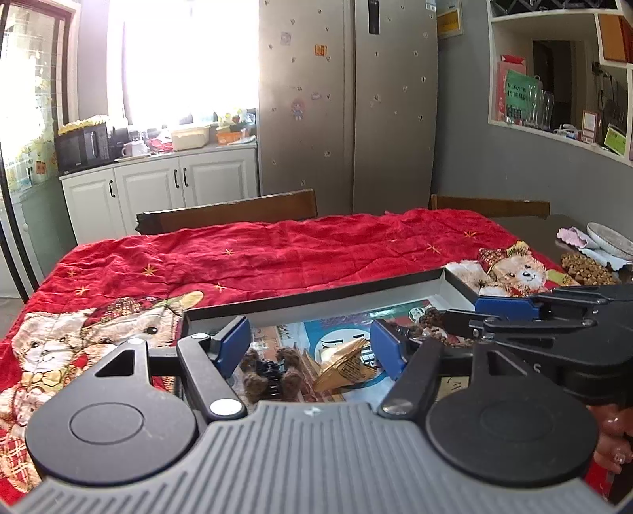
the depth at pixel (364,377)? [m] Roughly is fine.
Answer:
0.24 m, roughly.
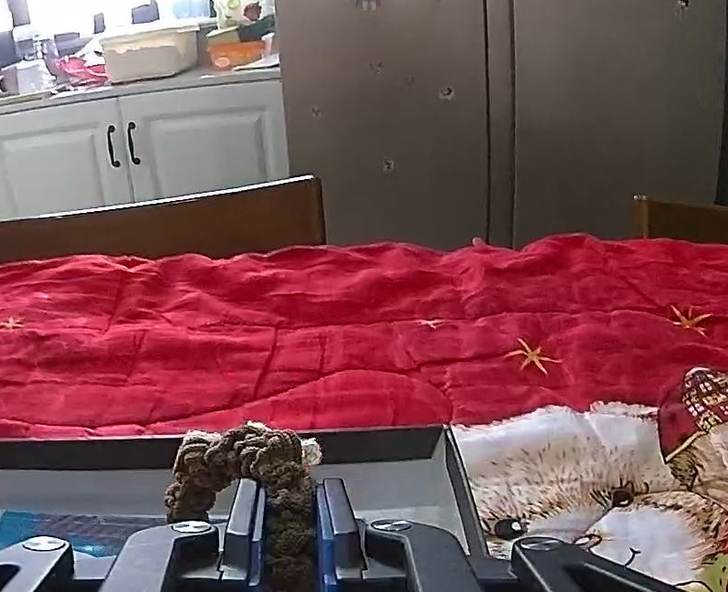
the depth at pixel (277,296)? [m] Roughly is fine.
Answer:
0.46 m, roughly.
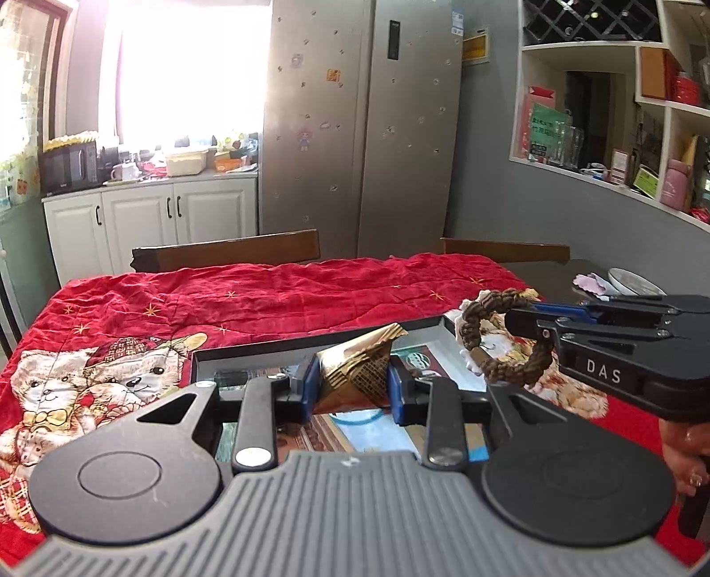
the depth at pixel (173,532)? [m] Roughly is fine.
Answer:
0.04 m, roughly.
